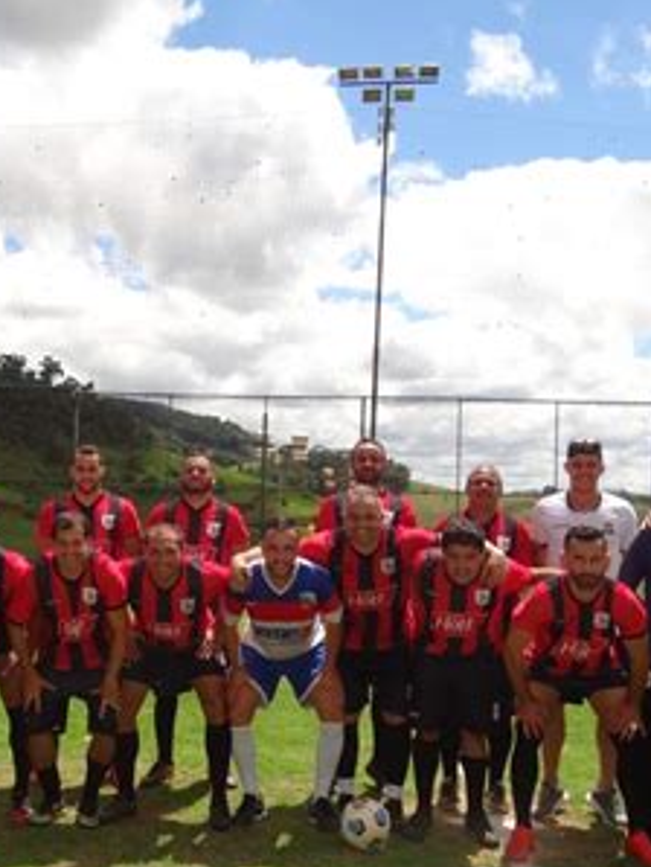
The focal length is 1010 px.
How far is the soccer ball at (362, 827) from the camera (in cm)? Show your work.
Endpoints: (365, 797), (365, 850)
True size ~ 29.1 cm
Size in pixels = 850 - 797 = 53 px
Distance = focal length * true size / size in pixels = 1010 * 29.1 / 53 = 554.5 cm
